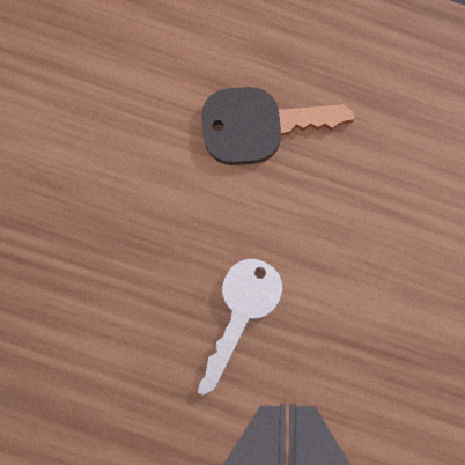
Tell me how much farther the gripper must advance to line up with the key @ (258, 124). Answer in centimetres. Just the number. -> 10.7
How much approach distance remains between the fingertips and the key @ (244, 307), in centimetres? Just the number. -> 6.2
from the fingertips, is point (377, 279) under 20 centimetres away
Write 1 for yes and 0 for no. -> 1
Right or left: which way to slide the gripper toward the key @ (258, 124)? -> left
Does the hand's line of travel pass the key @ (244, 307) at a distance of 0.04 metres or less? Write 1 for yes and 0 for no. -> 1
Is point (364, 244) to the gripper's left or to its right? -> right
